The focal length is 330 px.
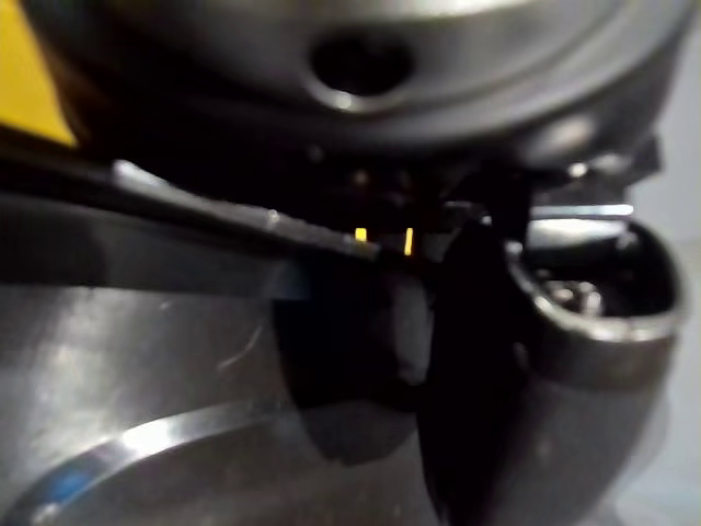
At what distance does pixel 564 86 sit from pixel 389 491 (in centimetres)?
9.2

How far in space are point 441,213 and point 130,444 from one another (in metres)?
0.076

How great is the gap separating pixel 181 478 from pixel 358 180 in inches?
2.70

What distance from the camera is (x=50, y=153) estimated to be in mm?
42

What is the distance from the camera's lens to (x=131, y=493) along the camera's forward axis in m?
0.061

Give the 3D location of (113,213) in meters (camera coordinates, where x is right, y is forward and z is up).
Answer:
(-0.043, 0.055, 0.011)

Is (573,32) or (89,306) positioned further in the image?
(89,306)

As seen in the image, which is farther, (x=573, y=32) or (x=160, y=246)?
(x=160, y=246)

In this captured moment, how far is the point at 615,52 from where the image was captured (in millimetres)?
36

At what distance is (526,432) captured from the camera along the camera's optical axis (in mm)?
47

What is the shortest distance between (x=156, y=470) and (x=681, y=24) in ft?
0.351

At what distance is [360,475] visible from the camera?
0.083 metres

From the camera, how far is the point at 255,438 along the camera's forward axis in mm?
76

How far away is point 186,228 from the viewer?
62 millimetres

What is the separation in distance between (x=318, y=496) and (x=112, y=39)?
0.093 metres

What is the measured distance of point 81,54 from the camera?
0.133 feet

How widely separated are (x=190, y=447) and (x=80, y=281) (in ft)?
0.130

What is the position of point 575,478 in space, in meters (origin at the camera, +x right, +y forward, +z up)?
(0.031, 0.048, -0.029)

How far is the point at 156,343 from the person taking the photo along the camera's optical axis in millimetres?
68

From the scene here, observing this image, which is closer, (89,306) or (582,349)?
(582,349)

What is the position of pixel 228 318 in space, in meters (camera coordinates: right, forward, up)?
(-0.032, 0.075, -0.009)
